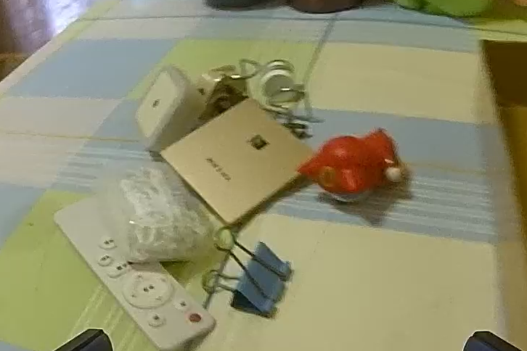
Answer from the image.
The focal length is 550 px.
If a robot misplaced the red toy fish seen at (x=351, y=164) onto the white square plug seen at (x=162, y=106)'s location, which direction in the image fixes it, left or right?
right

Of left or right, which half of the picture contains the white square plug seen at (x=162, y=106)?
left

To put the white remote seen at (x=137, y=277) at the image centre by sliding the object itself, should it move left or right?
right

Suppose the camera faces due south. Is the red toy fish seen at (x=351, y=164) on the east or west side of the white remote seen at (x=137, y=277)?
west

